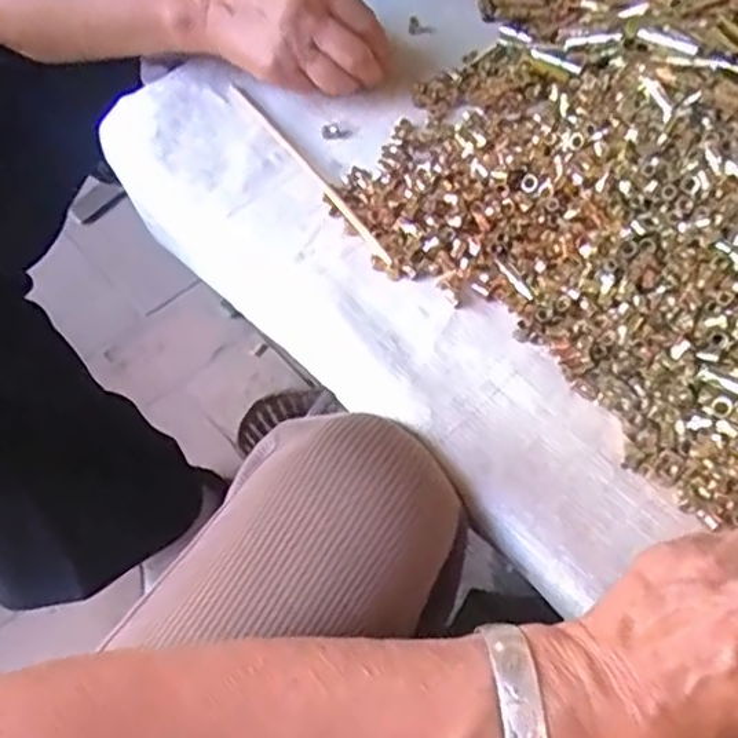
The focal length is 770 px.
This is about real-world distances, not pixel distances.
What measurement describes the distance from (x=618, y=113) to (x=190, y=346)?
632 millimetres

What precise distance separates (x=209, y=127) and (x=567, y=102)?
0.826 ft

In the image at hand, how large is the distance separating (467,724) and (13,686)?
147 mm

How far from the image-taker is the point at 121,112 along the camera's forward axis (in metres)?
0.558

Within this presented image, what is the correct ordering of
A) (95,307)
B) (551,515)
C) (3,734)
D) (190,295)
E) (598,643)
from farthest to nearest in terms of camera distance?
(95,307) → (190,295) → (551,515) → (598,643) → (3,734)

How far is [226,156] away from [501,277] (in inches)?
8.38

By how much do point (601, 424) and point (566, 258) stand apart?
10.1cm

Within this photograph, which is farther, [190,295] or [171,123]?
[190,295]

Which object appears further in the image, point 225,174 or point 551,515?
point 225,174

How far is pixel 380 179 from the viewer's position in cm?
49.4

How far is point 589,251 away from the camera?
43.8 cm

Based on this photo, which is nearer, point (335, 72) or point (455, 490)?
point (455, 490)

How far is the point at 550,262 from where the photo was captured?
44.6 cm

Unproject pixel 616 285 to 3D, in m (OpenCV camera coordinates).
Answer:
(0.136, -0.046, 0.425)

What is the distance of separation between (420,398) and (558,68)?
28.2cm

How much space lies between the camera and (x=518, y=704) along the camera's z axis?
268 mm

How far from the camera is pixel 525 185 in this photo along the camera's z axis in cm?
45.6

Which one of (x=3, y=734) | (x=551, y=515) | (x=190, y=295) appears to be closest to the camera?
(x=3, y=734)

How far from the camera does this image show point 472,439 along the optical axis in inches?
15.70

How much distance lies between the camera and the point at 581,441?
398 millimetres

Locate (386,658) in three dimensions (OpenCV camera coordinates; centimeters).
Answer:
(0.6, 10.2, 27.3)

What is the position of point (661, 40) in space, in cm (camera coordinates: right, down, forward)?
(18.2, -20.5, 48.2)

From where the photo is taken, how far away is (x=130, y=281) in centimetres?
115.2
